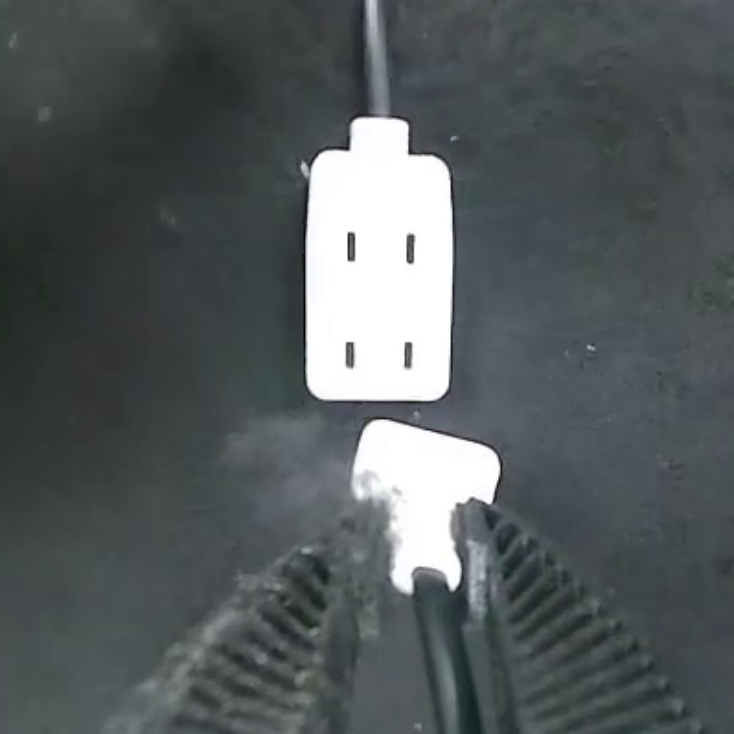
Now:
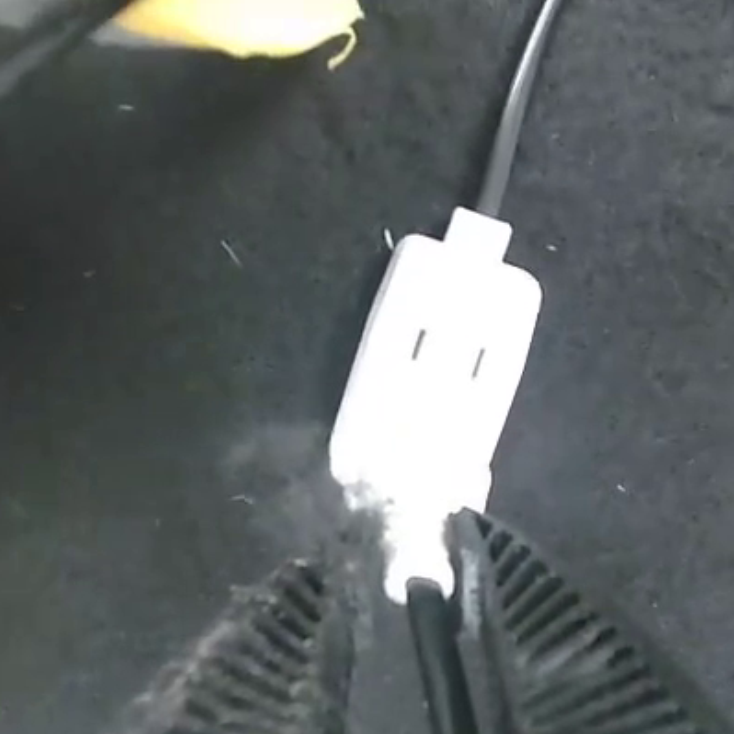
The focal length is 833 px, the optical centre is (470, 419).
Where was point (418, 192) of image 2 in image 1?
[317, 117]
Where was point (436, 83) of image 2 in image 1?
[303, 13]
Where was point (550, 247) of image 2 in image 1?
[453, 137]
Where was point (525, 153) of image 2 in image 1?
[401, 56]
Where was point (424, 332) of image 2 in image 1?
[353, 234]
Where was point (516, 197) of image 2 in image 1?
[404, 97]
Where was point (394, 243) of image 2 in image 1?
[310, 168]
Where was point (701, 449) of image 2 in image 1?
[657, 293]
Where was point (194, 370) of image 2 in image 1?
[165, 336]
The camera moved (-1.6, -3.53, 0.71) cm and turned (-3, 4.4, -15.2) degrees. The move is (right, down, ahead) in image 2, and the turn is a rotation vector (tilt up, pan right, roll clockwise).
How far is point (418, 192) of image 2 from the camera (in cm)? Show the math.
In image 1: (317, 117)
Lens distortion: small
Without the rotation = (317, 117) rotated by (3, -4.4, 15.2) degrees = (341, 23)
Parallax in y = 23 − 192 = -169 px
Pixels from centre = 23 − 419 = -396 px
Depth = (focal length × move down − pixels from centre × move ahead) / parallax = (833 × (-3.53) − (-396) × 0.71) / (-169) = (-2940.49 − (-281.16)) / (-169) = -2659.33 / (-169) = 15.7 cm
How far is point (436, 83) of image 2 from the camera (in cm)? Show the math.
In image 1: (303, 13)
Lens distortion: small
Without the rotation = (303, 13) rotated by (3, -4.4, 15.2) degrees = (354, -88)
Parallax in y = -88 − 83 = -171 px
Pixels from centre = -88 − 419 = -507 px
Depth = (focal length × move down − pixels from centre × move ahead) / parallax = (833 × (-3.53) − (-507) × 0.71) / (-171) = (-2940.49 − (-359.97)) / (-171) = -2580.52 / (-171) = 15.1 cm
